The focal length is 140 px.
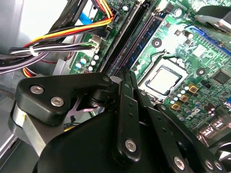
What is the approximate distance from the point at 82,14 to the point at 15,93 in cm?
9.2

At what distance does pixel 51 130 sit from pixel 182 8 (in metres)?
0.174

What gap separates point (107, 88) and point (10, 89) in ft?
0.383

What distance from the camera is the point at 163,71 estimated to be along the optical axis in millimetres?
191

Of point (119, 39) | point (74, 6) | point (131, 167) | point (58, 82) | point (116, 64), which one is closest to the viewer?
point (131, 167)

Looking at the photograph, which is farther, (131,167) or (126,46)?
(126,46)

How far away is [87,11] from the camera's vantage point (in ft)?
0.560

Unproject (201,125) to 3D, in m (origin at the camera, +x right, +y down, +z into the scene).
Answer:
(0.149, 0.069, 0.243)

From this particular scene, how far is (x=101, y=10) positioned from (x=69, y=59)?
0.095 metres

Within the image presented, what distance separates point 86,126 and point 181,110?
0.656ft

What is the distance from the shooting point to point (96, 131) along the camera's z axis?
0.072m

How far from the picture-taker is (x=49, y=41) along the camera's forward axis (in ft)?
0.435

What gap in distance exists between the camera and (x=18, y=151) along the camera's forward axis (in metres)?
0.209

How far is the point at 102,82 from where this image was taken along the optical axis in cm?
11.3

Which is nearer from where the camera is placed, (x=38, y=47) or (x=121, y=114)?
(x=121, y=114)

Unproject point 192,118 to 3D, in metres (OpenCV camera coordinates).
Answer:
(0.130, 0.055, 0.237)

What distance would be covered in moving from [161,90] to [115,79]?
0.089 meters

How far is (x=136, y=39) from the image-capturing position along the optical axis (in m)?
0.174

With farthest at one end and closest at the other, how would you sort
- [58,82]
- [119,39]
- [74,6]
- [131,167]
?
1. [119,39]
2. [74,6]
3. [58,82]
4. [131,167]

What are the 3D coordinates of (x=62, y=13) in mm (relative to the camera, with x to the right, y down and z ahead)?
(-43, -58, 115)

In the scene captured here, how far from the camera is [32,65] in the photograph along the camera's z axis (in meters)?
0.217

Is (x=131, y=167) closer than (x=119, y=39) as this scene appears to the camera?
Yes

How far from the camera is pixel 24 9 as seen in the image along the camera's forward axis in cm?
18.2
